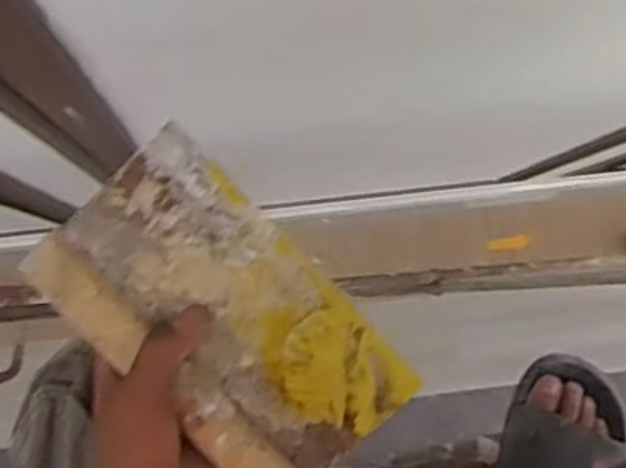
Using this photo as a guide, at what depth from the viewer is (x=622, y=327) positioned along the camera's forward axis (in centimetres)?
269.8

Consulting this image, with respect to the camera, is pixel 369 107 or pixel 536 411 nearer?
pixel 536 411

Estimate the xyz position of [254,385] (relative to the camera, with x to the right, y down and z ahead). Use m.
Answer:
(-0.032, 0.084, 0.494)

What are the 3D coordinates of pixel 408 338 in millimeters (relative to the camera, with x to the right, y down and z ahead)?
(287, 316, 2697)

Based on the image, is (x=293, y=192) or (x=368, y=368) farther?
(x=293, y=192)

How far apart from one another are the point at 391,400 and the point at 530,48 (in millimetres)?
1405

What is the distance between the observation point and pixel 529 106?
187.7 cm

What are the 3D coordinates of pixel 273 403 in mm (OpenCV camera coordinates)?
(-22, 95, 496)

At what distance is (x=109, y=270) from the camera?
19.07 inches

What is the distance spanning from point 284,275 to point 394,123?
149.8 centimetres

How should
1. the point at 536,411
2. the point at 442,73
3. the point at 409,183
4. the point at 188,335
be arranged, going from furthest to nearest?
the point at 409,183
the point at 442,73
the point at 536,411
the point at 188,335

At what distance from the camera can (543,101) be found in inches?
73.34

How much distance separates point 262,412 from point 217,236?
4.03 inches

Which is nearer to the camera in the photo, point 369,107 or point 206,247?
point 206,247

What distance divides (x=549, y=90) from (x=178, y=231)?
4.901 ft

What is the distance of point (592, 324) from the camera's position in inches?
107.64

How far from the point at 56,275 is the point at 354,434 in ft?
0.606

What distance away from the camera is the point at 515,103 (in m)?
1.879

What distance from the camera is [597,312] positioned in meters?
2.735

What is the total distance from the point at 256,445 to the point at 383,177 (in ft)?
5.260

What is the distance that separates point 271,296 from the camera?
0.484 m

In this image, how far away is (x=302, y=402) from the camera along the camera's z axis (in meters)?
0.491

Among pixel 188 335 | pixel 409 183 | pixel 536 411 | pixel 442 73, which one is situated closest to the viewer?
pixel 188 335
